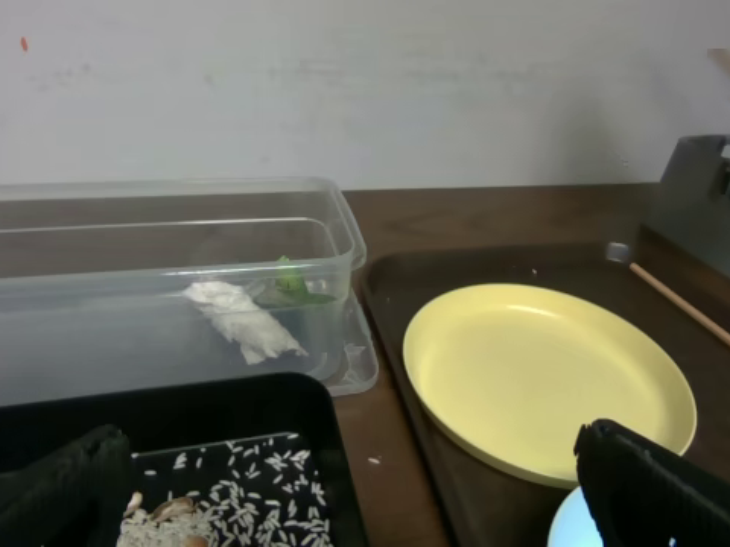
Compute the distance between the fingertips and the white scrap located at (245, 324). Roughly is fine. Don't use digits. twenty-one centimetres
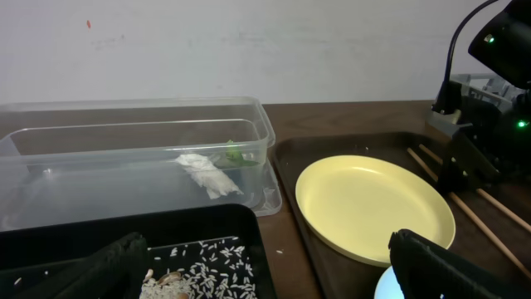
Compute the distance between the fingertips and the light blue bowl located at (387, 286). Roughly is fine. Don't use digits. seventeen centimetres
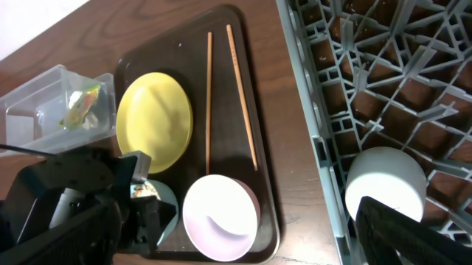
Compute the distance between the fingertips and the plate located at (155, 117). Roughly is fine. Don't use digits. forty centimetres
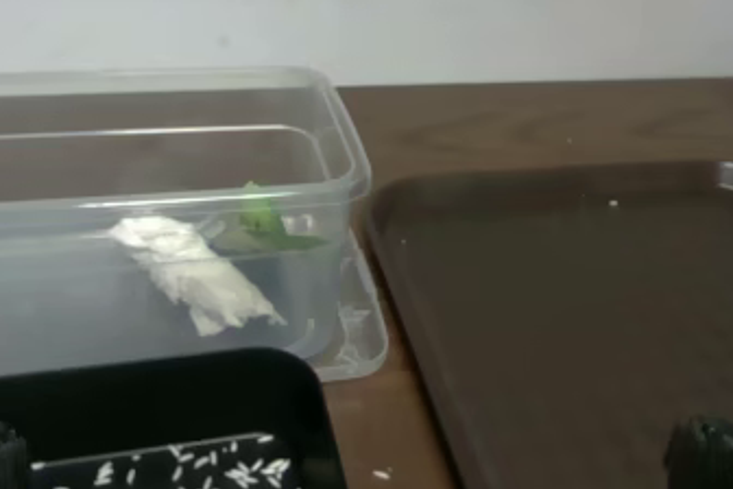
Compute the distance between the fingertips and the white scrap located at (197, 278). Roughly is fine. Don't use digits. twenty centimetres
